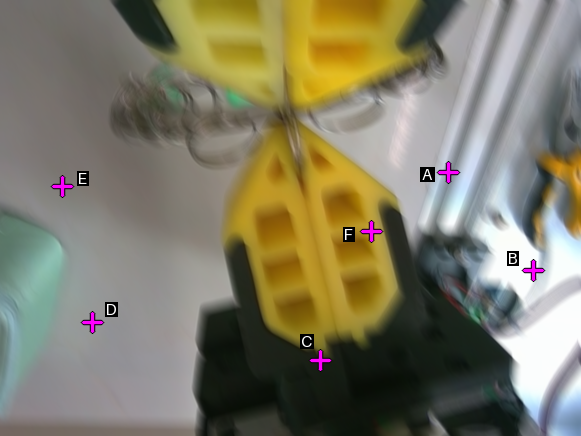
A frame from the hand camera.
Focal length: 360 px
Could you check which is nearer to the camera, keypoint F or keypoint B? Keypoint F.
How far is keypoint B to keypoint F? About 37.6 cm.
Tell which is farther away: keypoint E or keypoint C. Keypoint E.
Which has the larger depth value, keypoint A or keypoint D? Keypoint D.
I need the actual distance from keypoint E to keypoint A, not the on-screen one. About 35.1 cm.
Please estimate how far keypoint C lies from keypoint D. About 40.2 cm.
